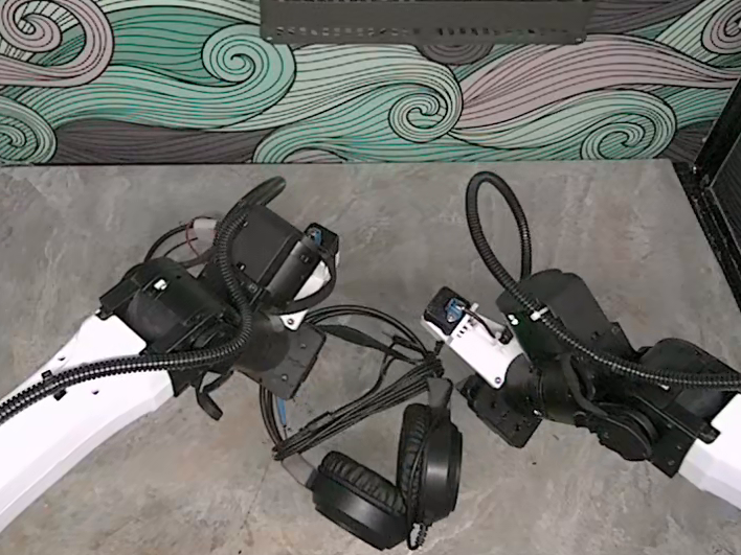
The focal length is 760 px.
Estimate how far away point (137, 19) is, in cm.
107.7
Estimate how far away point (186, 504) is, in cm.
88.8
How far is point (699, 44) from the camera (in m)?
1.129
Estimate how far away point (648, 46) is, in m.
1.136
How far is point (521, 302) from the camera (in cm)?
56.5
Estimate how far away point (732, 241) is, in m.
1.228
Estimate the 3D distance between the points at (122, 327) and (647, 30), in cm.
93.2
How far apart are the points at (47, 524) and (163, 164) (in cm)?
60.0
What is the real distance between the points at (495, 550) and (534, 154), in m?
0.671
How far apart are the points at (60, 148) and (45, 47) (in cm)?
19.4
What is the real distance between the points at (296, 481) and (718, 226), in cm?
90.9
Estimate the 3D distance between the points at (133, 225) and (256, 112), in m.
0.262
